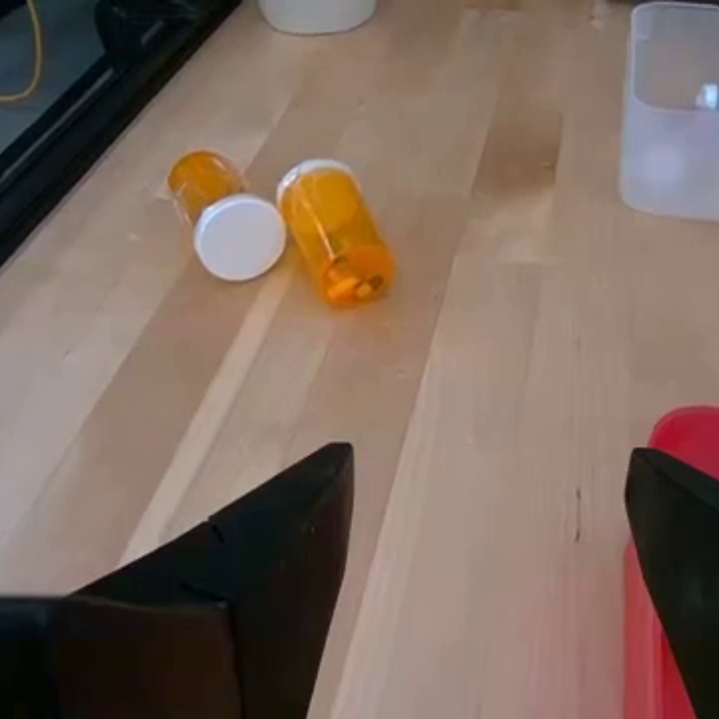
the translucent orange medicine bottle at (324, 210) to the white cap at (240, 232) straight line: 43 millimeters
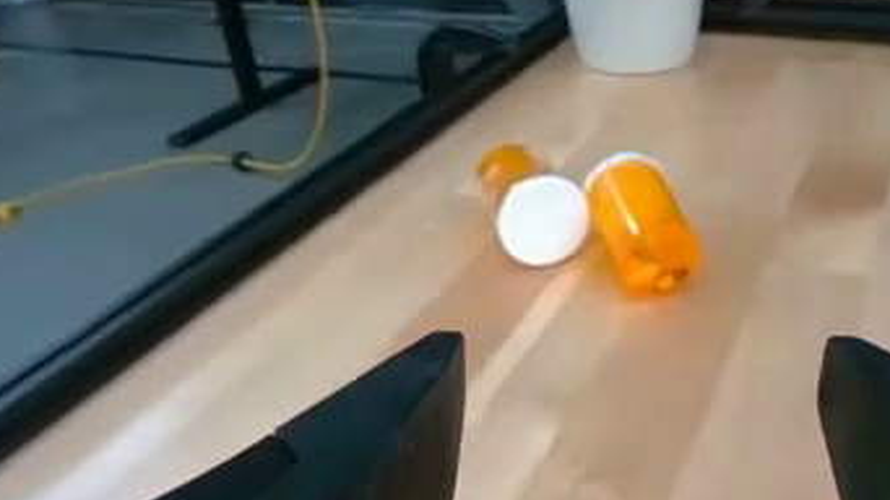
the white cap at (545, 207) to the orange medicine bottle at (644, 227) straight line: 50 millimeters
